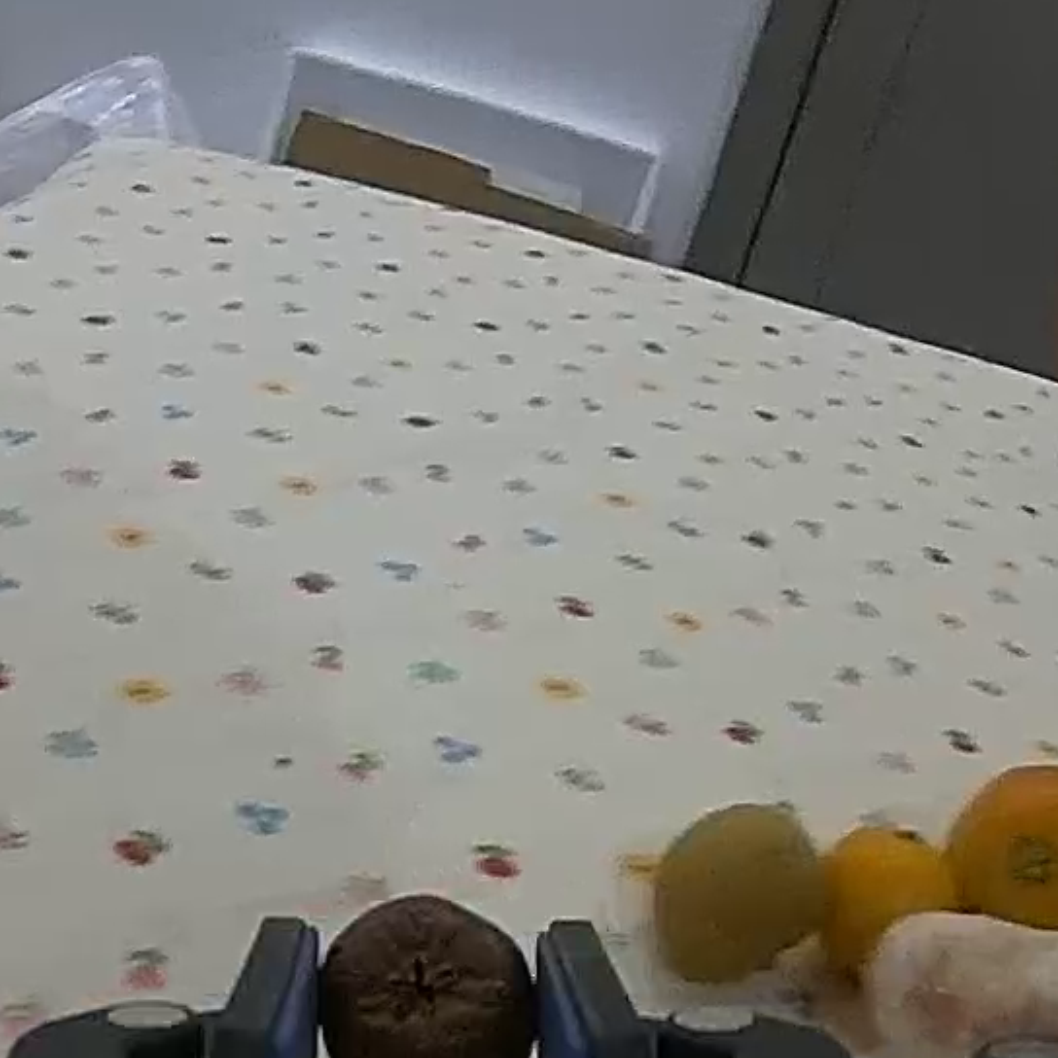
(1) Which direction would be a mistaken instruction for sliding from the dark brown wrinkled fruit near (424,985) over to the greenish fruit near (738,880) in this image, left or right?
Solution: left
(2) If I tell a helper to swap the greenish fruit near (738,880) with the dark brown wrinkled fruit near (424,985), in which direction would they carry the greenish fruit near (738,880) across the image, left or right?
Solution: left
(3) Does the greenish fruit near (738,880) fail to be nearer the lens than the dark brown wrinkled fruit near (424,985)?
Solution: yes
